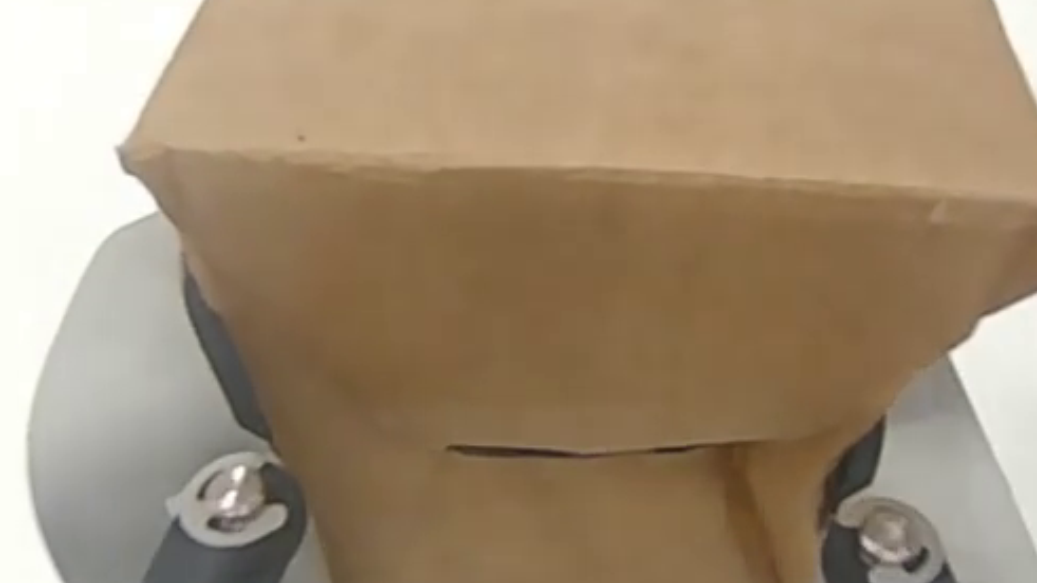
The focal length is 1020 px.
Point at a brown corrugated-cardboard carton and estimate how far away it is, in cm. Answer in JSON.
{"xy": [575, 172], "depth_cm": 8.2}
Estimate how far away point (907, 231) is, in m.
0.083
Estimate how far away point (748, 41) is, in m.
0.093
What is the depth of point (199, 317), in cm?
10.1
